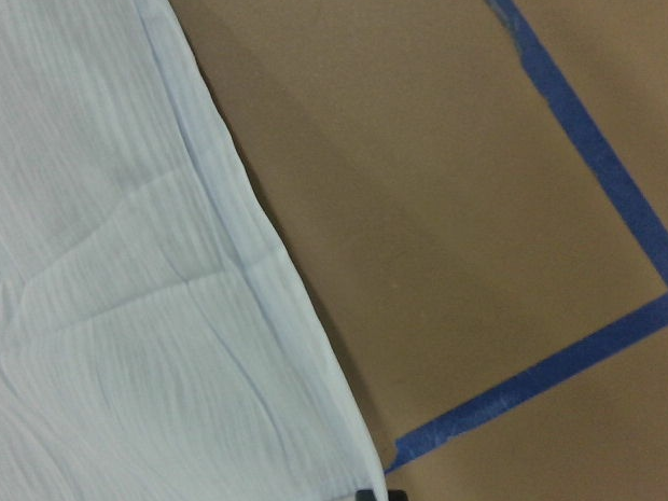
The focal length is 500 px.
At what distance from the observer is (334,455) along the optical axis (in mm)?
191

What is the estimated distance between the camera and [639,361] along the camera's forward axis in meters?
0.176

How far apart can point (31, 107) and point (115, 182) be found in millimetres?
55

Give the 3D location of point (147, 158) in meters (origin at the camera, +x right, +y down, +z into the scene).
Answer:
(-0.079, -0.039, 0.212)

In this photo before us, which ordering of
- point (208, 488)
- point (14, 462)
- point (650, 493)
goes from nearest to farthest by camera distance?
point (650, 493)
point (208, 488)
point (14, 462)

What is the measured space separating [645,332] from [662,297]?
13 mm

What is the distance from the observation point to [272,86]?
20.2cm

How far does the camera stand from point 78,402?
220 mm

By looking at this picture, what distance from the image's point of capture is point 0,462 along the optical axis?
0.230m

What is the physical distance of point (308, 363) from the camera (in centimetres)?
19.5

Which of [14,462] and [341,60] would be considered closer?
[341,60]

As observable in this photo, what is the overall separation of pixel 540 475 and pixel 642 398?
46 mm

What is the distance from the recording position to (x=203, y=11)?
0.683 ft

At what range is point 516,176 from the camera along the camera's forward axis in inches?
7.24

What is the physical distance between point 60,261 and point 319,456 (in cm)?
14.0

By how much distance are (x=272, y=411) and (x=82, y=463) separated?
95mm

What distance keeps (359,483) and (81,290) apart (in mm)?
143

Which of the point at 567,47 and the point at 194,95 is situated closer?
the point at 567,47

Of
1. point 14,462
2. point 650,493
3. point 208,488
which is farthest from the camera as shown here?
point 14,462

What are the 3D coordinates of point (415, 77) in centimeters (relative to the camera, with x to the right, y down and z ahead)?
(3.1, -6.7, 19.1)

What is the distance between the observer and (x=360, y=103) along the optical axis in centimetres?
19.5

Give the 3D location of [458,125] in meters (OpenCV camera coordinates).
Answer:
(0.047, -0.047, 0.188)
